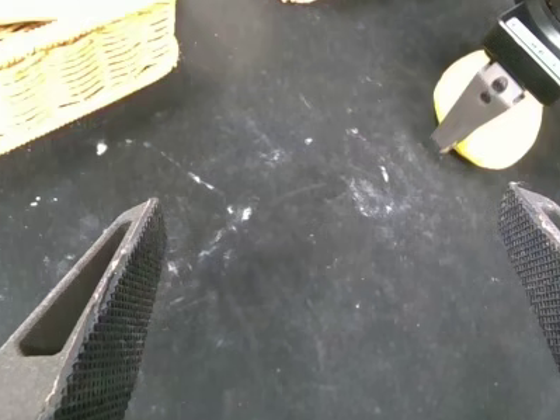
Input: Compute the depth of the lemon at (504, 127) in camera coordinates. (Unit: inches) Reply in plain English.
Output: The lemon at (504, 127) has a depth from the camera of 11.6 in.
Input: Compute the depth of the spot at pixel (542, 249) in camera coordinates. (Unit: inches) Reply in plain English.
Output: The spot at pixel (542, 249) has a depth from the camera of 4.0 in.
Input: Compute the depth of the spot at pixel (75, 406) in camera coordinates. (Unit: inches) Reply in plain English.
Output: The spot at pixel (75, 406) has a depth from the camera of 3.0 in.
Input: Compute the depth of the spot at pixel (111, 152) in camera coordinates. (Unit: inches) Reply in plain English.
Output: The spot at pixel (111, 152) has a depth from the camera of 10.4 in.
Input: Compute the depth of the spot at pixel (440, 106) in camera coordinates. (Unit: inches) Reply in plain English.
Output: The spot at pixel (440, 106) has a depth from the camera of 12.5 in.
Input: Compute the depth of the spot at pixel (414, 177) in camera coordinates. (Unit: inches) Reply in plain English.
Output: The spot at pixel (414, 177) has a depth from the camera of 12.1 in.
